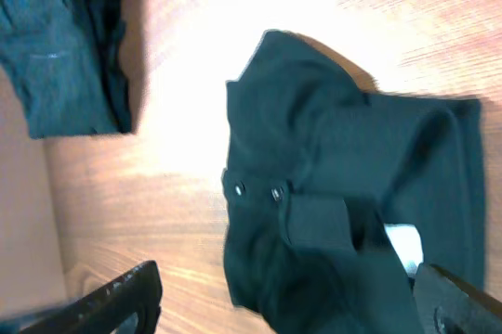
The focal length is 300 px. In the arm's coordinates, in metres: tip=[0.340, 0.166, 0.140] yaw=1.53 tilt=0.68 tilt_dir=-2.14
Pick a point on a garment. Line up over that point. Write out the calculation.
Garment: at (354, 160)
Where the gripper would land: (404, 203)
Error right in the picture: about -0.030 m
Error up in the picture: about 0.027 m
Picture right, in the arm's axes = (cos(yaw), sin(yaw)) = (cos(1.53), sin(1.53)) = (0.041, 0.999)
Picture up, in the arm's axes = (-sin(yaw), cos(yaw)) = (-0.999, 0.041)
Move = error right * picture right + error up * picture up = -0.030 * (0.041, 0.999) + 0.027 * (-0.999, 0.041) = (-0.028, -0.029) m
New position = tip + move = (0.340, 0.166) + (-0.028, -0.029) = (0.312, 0.137) m
Distance to move = sqrt((-0.028)^2 + (-0.029)^2) = 0.040 m
Lined up to begin with (within 0.02 m)? 0.040 >= 0.02, so no
